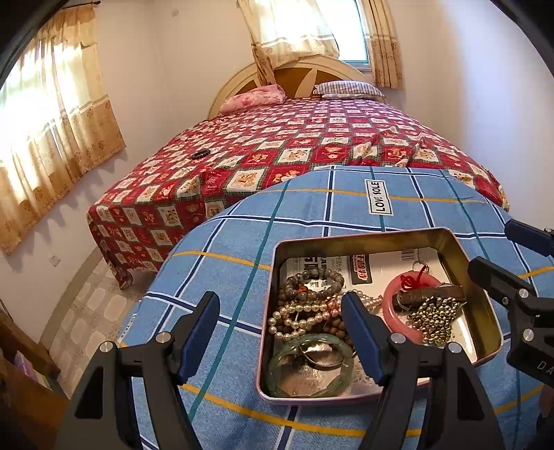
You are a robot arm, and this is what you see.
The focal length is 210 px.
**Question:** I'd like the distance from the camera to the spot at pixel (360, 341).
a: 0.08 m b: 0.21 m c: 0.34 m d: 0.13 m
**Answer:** a

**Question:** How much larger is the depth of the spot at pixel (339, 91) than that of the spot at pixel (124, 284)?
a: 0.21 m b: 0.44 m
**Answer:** b

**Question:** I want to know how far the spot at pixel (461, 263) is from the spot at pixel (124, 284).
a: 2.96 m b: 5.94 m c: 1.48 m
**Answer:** c

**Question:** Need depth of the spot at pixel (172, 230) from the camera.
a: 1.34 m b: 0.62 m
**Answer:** b

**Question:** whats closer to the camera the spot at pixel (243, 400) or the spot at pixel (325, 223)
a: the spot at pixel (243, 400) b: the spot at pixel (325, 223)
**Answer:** a

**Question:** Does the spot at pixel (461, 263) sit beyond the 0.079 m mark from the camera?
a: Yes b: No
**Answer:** a

